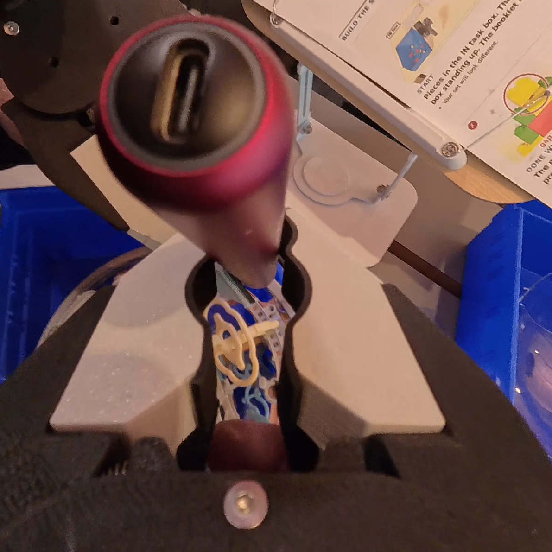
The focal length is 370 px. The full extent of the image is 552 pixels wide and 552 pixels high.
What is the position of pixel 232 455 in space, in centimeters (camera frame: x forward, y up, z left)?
(11.3, -5.2, 1.3)

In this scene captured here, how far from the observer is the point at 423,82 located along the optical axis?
29.7cm

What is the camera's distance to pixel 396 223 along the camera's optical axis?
0.479 metres

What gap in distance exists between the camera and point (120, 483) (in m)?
0.052

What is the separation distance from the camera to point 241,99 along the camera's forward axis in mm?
44

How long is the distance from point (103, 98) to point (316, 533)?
61mm

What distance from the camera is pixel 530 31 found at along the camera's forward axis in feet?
0.909

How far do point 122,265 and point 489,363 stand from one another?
32.7 centimetres

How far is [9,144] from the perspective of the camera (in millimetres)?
230

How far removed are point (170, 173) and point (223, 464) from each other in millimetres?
96

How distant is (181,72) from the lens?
44mm

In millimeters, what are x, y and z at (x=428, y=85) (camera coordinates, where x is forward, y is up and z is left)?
(296, 154, -121)

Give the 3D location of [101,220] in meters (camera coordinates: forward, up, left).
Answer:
(0.329, 0.052, 0.161)

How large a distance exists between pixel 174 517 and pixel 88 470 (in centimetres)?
1.7

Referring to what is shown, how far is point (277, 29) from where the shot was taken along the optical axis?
0.322 meters

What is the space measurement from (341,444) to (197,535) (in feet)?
0.083

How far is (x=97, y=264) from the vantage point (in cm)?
36.9
